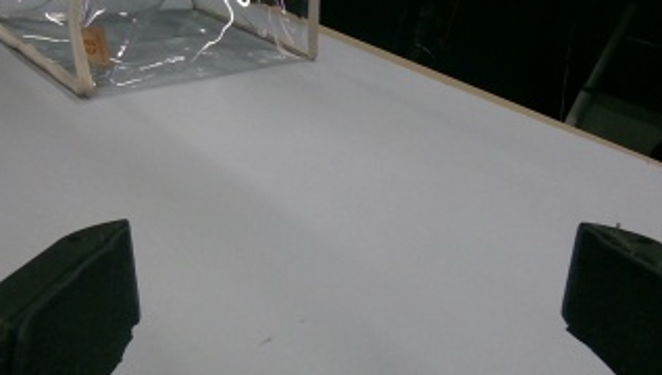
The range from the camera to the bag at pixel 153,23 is 0.425 meters.
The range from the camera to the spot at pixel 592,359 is 0.200 meters.
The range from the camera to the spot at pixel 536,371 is 0.190 meters.
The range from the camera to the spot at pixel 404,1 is 1.581 meters.
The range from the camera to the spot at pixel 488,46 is 1.580 meters.
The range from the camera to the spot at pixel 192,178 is 0.263 meters.
